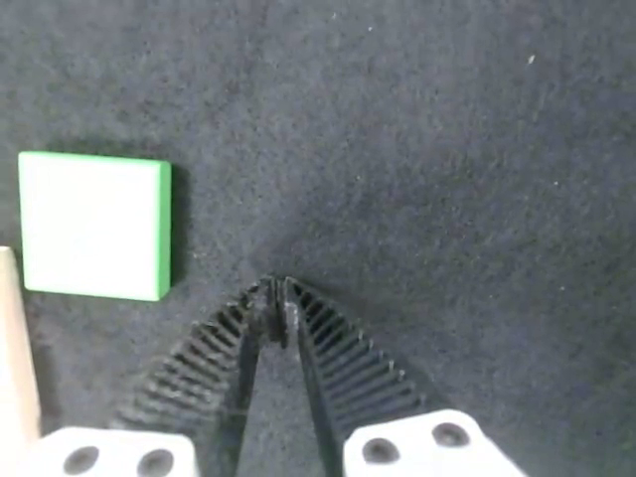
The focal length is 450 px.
Looking at this photo, what's the depth of the green square (cm)? 11.4 cm
For the green square, is its width over 6.2 cm? Return a boolean. false
